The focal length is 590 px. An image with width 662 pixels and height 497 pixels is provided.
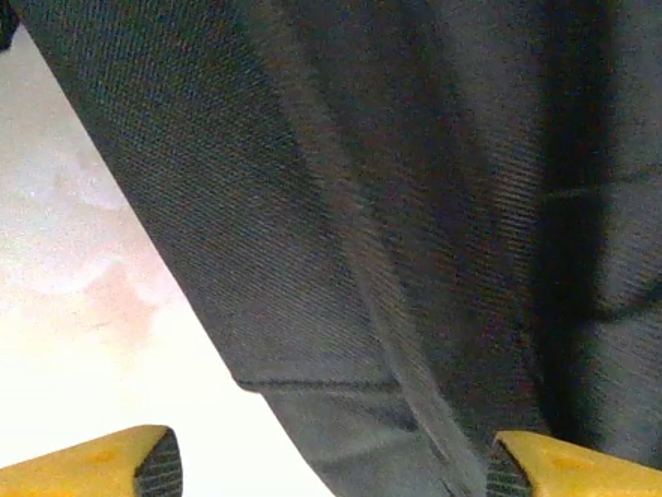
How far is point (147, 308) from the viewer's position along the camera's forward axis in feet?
0.568

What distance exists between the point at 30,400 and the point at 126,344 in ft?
0.093

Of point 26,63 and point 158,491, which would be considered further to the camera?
point 26,63

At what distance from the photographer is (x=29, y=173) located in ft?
0.491

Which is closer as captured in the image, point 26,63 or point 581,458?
point 581,458

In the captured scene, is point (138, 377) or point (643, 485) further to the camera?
point (138, 377)

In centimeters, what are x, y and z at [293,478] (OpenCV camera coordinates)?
(-1.4, 8.3, 21.4)

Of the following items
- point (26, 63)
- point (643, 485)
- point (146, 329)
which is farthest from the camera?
point (146, 329)

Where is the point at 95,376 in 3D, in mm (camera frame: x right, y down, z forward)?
(-66, 36, 166)

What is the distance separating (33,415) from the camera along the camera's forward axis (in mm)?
157

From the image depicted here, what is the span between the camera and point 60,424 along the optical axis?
6.35 inches

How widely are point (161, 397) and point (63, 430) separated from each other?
0.028 metres

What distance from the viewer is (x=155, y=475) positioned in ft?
0.272

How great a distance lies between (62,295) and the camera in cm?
15.8

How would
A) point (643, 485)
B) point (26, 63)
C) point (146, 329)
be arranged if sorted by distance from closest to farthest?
point (643, 485), point (26, 63), point (146, 329)

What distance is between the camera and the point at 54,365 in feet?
0.520

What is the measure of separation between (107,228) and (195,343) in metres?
0.045

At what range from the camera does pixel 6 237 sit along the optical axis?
0.486 ft

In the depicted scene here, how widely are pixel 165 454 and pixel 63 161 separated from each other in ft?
0.319

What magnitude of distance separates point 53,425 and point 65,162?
0.071 m

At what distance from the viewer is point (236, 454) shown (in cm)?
19.8

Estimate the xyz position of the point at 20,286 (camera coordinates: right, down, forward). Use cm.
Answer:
(-8.0, 1.0, 15.1)

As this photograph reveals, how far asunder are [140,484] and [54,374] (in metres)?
0.096
